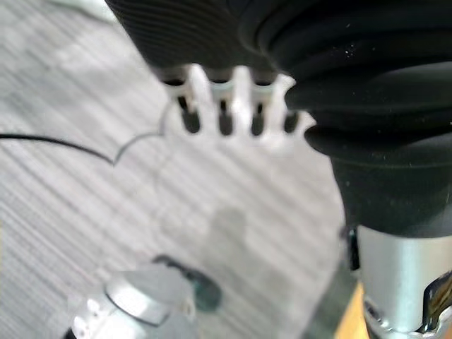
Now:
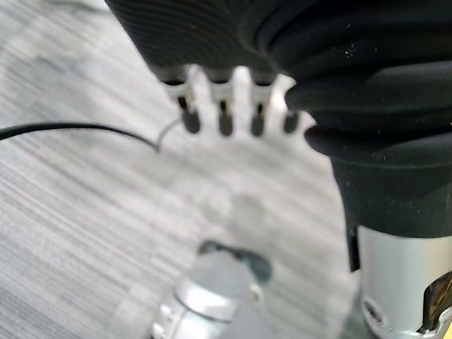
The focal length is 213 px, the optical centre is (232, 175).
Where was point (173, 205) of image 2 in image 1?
[132, 216]
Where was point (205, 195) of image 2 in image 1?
[168, 210]
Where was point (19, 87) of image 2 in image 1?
[0, 76]
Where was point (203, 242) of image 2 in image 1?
[157, 257]
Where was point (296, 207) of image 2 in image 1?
[259, 234]
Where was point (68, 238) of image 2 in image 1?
[14, 235]
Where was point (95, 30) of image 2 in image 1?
[91, 35]
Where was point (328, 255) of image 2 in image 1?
[283, 286]
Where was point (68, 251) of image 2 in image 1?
[11, 249]
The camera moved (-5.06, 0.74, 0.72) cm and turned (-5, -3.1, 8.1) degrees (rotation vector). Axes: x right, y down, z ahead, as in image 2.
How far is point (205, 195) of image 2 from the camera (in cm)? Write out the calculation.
Match in image 1: (168, 210)
Lens distortion: small
Without the rotation = (168, 210) rotated by (5, 3.1, -8.1) degrees = (185, 198)
Shift in x = 185 − 205 = -20 px
Pixels from centre = 185 − 232 = -47 px
Depth = (focal length × move right − pixels from centre × move ahead) ÷ shift = (213 × (-5.06) − (-47) × 0.72) ÷ (-20) = (-1077.78 − (-33.84)) ÷ (-20) = -1043.94 ÷ (-20) = 52.2 cm
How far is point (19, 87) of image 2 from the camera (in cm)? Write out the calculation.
Match in image 1: (0, 76)
Lens distortion: too large to triangulate
Depth ≈ 50.4 cm
